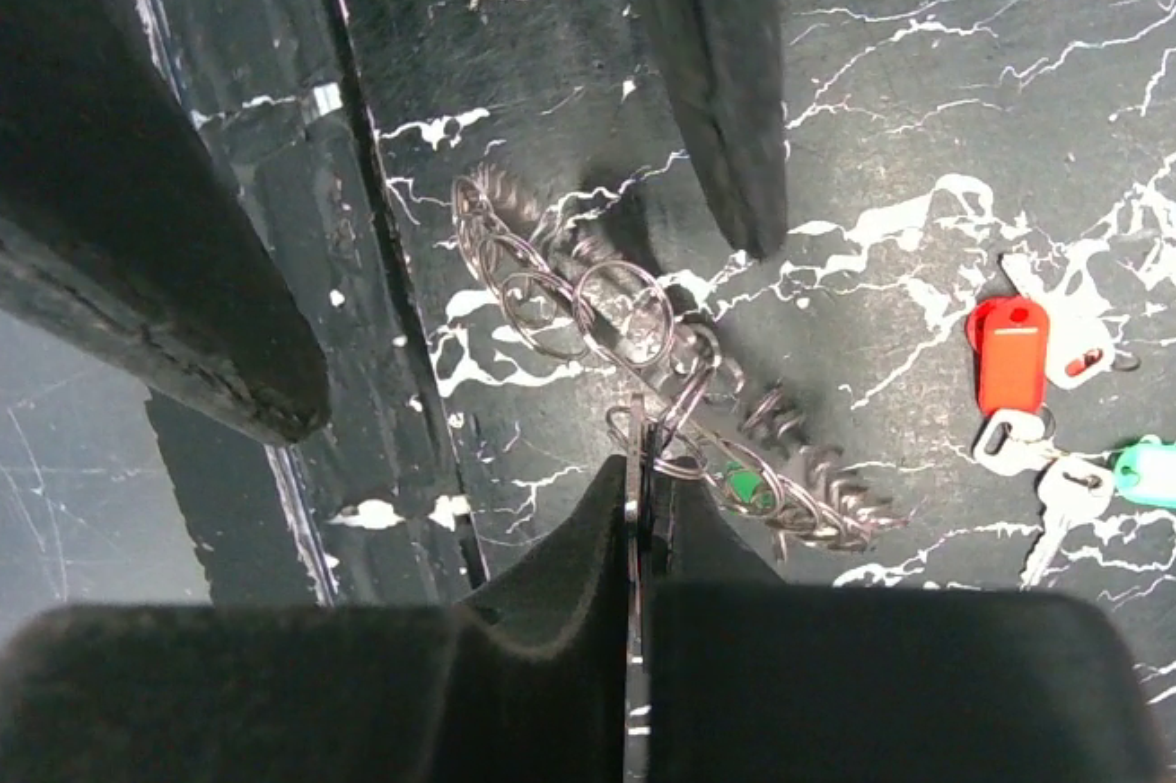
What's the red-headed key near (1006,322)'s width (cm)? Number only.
2.2
